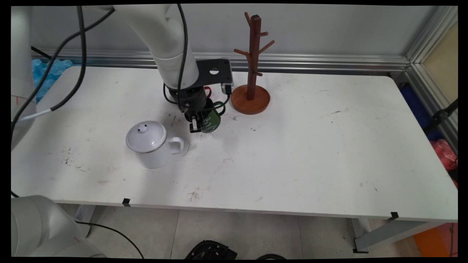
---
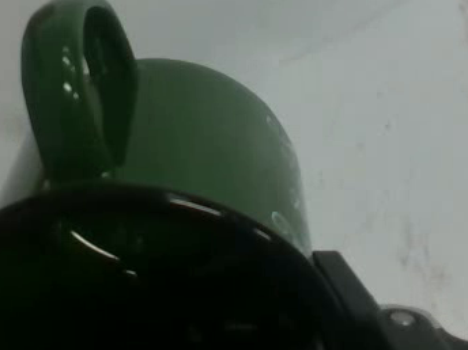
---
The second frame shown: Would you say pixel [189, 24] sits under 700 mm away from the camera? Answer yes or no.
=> yes
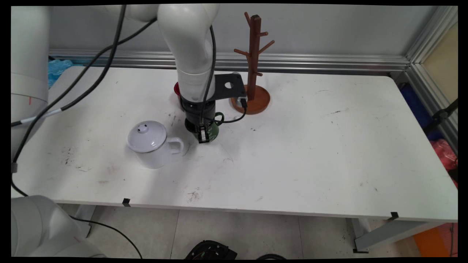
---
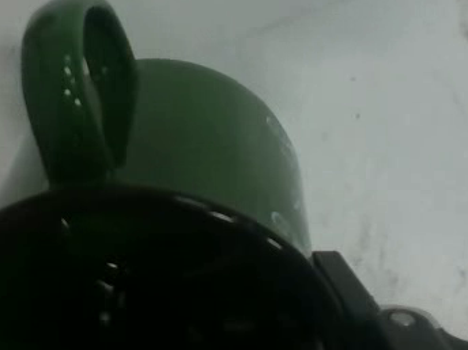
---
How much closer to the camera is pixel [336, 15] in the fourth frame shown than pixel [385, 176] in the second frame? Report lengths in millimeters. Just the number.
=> 46
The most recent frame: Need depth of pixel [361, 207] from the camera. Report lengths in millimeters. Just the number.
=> 282
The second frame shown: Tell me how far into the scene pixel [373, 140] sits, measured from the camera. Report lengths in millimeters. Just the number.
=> 306
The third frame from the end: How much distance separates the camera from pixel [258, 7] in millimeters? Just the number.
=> 300
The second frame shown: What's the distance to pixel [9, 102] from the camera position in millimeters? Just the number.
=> 313
